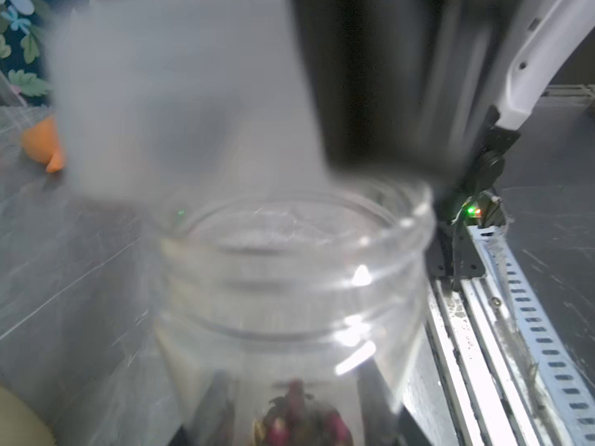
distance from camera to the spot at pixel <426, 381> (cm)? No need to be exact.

27

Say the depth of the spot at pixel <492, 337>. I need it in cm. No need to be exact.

29

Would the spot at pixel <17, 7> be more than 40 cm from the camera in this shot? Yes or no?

yes

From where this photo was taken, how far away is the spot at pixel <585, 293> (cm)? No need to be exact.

32

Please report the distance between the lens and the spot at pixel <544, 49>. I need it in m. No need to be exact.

0.22

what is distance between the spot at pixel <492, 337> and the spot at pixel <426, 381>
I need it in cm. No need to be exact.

9

